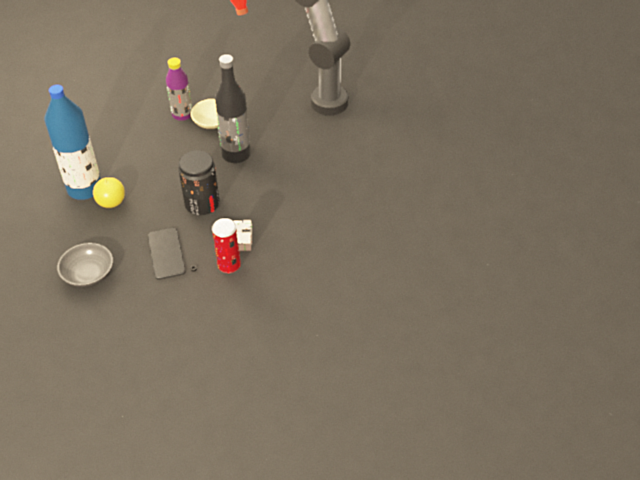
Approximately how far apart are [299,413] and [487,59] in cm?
127.4

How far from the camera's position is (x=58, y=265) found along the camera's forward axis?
2.015m

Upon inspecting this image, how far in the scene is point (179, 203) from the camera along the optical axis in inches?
86.17

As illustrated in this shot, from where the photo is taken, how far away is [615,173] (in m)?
2.246

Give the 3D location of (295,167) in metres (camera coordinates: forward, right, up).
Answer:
(2.270, -0.063, 0.186)

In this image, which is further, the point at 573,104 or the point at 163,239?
the point at 573,104

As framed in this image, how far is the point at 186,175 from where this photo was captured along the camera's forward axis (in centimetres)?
206.5

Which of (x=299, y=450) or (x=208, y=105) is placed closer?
(x=299, y=450)

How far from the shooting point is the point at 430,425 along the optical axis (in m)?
1.775

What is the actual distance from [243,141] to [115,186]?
1.108ft

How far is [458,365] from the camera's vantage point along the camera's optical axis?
6.130ft

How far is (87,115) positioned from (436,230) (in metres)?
1.006

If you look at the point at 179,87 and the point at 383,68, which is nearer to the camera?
the point at 179,87

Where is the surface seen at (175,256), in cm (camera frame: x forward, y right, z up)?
(206.4, -33.6, -3.8)

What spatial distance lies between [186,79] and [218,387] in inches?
34.63

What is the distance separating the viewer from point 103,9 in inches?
107.99

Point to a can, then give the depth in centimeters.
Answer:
(226, 245), 196.3 centimeters

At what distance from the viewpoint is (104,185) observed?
213.7 cm
